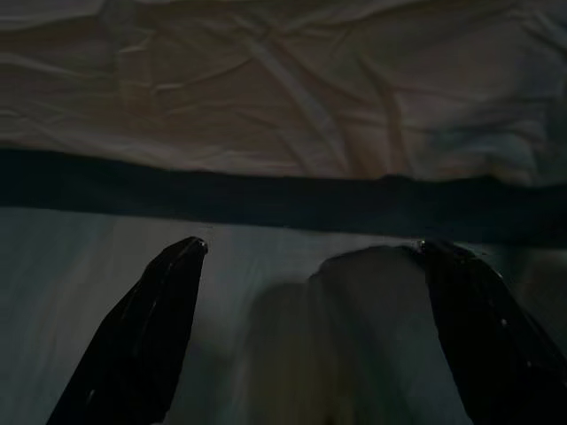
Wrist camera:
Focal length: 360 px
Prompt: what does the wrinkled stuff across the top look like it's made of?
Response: some kind of thin fabric

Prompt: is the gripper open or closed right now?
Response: it's open, with its two fingers wide apart.

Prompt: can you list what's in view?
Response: two dark gripper fingers, wrinkled fabric, a dark band, and a greyish raised shape

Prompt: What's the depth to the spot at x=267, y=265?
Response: approximately 49.9 cm

